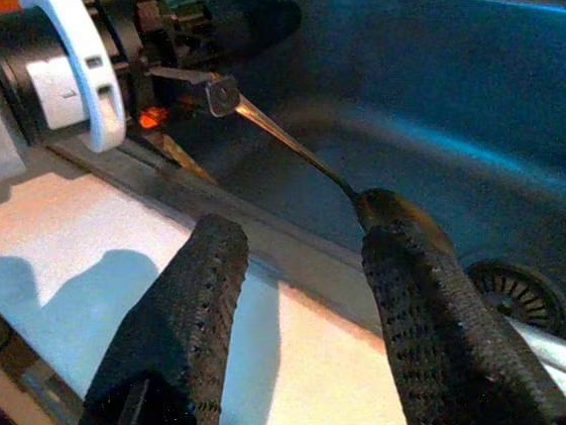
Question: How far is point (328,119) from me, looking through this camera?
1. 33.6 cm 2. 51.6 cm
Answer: 2. 51.6 cm

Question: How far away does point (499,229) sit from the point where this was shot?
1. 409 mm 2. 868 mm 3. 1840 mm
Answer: 1. 409 mm

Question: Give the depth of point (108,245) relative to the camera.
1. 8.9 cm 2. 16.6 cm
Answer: 2. 16.6 cm

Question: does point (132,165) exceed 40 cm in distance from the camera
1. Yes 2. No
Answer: 2. No

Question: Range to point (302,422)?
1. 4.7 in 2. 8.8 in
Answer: 1. 4.7 in

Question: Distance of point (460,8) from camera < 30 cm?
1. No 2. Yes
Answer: 1. No

